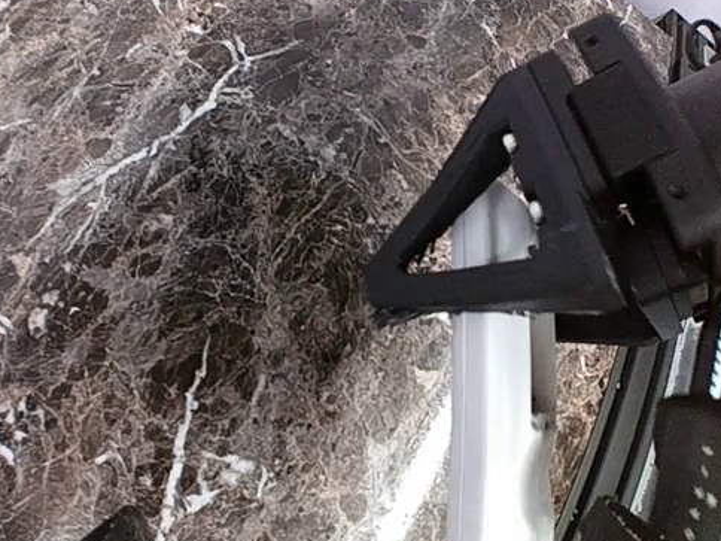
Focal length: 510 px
Which is at a greater distance from the camera, point (237, 130) or the remote control @ (496, 489)?
a. point (237, 130)
b. the remote control @ (496, 489)
Answer:
a
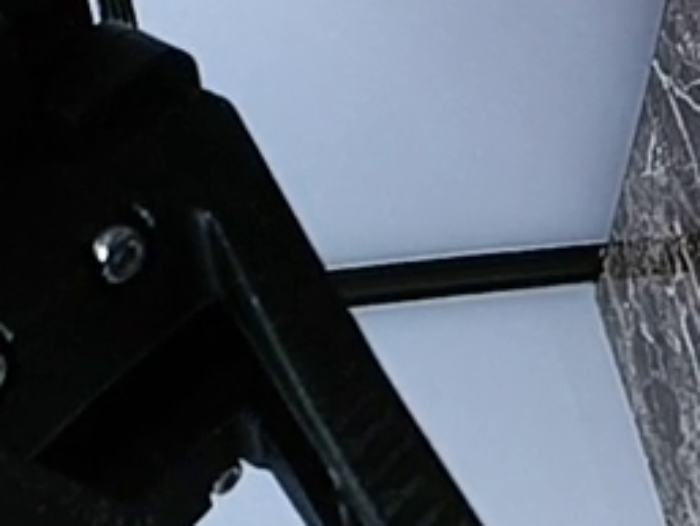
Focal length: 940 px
Which is at a greater distance from the camera, point (189, 429) or point (363, 243)?
a. point (189, 429)
b. point (363, 243)
Answer:
b
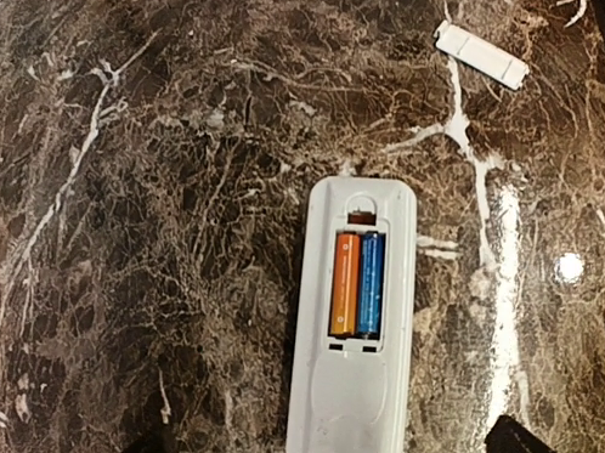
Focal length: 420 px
Which is at a greater distance from the camera, point (142, 217) or the remote control @ (346, 418)?
a. point (142, 217)
b. the remote control @ (346, 418)
Answer:
a
